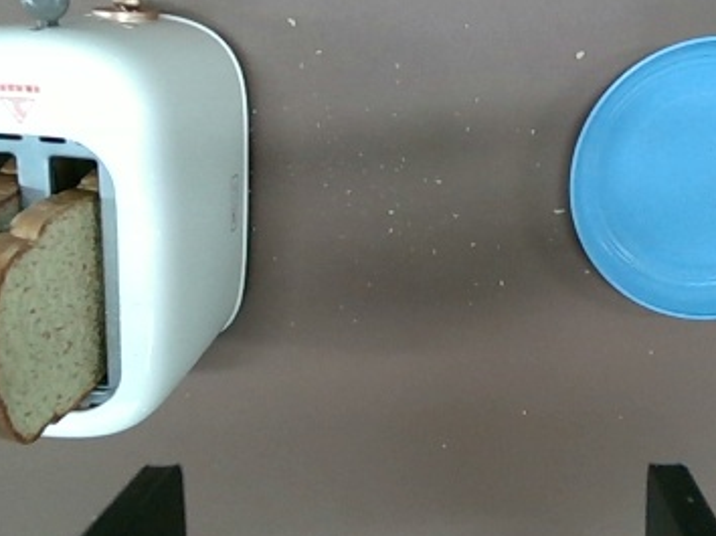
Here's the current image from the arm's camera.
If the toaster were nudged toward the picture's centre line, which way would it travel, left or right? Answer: right
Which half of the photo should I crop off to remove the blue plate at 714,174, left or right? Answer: right
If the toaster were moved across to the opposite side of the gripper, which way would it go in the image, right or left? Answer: right
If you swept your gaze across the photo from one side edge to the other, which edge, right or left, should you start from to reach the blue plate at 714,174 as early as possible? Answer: right
